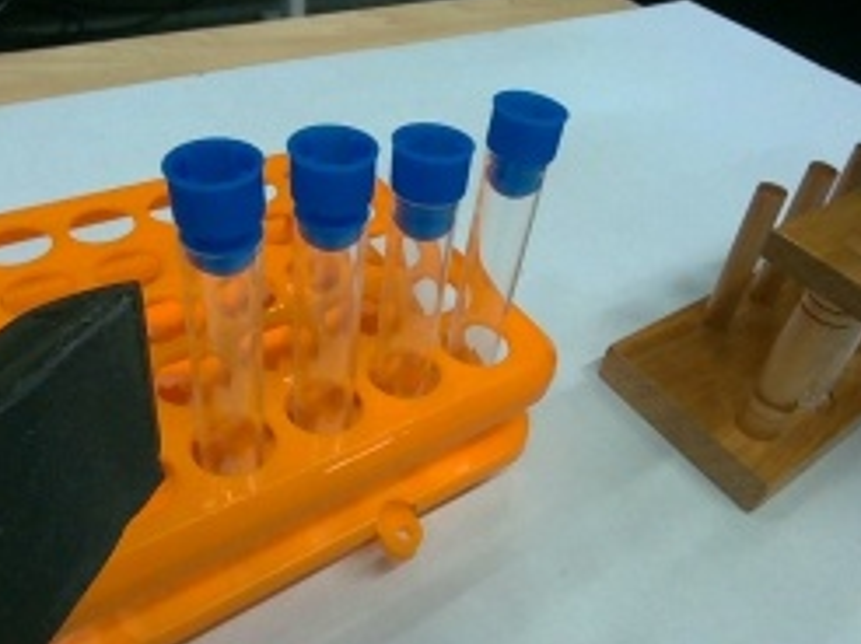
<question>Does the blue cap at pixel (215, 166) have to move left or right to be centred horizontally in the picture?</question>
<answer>right</answer>
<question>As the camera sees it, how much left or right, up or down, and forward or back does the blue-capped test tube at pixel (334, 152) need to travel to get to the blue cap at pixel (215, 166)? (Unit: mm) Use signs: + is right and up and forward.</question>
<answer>(-18, -4, -12)</answer>
